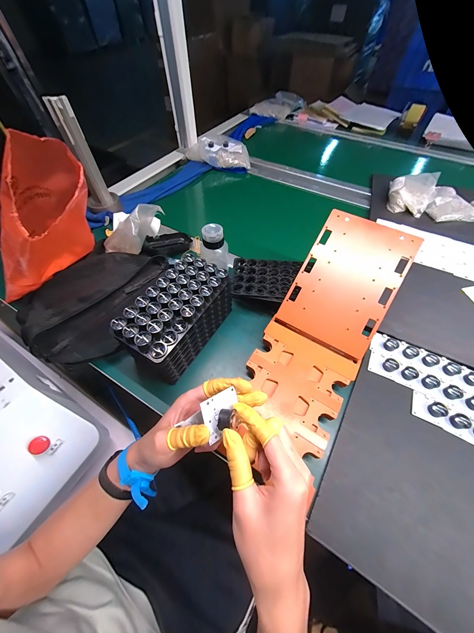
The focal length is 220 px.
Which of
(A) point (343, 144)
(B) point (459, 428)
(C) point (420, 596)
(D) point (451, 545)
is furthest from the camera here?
(A) point (343, 144)

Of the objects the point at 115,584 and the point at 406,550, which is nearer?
the point at 406,550

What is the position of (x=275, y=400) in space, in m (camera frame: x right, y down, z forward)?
(0.060, 0.133, 0.351)

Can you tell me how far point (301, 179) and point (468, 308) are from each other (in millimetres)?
623

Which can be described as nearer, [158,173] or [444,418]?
[444,418]

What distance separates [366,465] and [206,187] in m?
0.967

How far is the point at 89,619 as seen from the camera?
30.0cm

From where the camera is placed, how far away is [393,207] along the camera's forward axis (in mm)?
672

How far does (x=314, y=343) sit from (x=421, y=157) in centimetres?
113.7

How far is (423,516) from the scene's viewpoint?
0.304 metres

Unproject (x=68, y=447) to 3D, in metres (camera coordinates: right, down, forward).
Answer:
(-0.325, 0.252, 0.430)

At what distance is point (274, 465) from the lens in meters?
0.193

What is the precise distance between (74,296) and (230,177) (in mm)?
699

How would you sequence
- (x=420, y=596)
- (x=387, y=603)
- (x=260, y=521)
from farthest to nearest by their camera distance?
1. (x=387, y=603)
2. (x=420, y=596)
3. (x=260, y=521)

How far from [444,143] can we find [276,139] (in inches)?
27.53

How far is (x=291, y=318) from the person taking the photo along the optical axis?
409mm

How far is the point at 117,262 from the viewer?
502 mm

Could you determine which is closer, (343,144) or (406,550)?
(406,550)

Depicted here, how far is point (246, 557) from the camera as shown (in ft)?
0.584

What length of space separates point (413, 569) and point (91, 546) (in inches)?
16.36

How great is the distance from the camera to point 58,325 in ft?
1.403

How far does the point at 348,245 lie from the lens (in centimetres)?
40.6

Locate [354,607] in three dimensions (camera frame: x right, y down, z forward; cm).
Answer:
(31.1, 76.7, 59.0)
